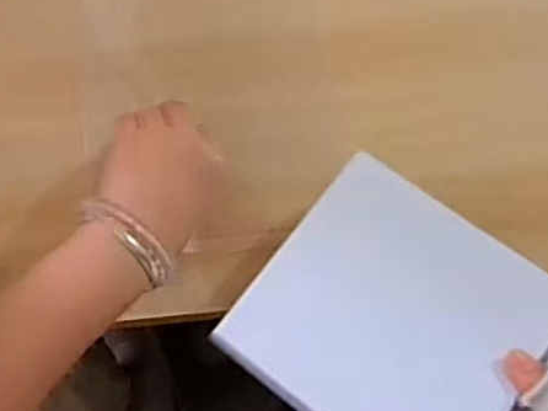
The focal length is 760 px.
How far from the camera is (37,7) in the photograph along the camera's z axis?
0.51m

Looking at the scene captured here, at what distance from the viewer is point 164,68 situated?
533mm

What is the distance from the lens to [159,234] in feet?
1.39

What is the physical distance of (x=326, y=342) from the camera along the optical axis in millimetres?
444

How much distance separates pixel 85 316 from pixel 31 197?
5.42 inches

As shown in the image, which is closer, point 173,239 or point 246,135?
point 173,239

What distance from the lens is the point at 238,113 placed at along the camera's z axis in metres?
0.55

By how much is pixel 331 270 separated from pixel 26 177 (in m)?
0.21

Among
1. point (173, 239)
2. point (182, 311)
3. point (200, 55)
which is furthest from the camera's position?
point (200, 55)

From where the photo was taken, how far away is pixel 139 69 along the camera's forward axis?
1.727 feet

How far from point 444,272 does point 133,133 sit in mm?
200

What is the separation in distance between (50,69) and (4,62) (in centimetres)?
3.3

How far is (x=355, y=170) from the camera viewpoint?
1.548 ft

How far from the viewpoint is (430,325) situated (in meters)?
0.45

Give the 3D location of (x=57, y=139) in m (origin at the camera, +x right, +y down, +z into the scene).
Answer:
(-0.148, -0.045, 0.497)

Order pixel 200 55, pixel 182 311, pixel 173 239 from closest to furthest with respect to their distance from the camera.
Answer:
pixel 173 239 → pixel 182 311 → pixel 200 55

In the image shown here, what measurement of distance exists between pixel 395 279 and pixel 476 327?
0.05 m

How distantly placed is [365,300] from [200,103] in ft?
0.61

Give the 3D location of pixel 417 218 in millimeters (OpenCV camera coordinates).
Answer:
(84, 7, 470)

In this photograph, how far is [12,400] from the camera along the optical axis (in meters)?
0.35

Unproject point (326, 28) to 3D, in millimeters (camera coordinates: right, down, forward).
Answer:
(37, -132, 566)

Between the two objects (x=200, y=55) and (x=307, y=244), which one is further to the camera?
(x=200, y=55)
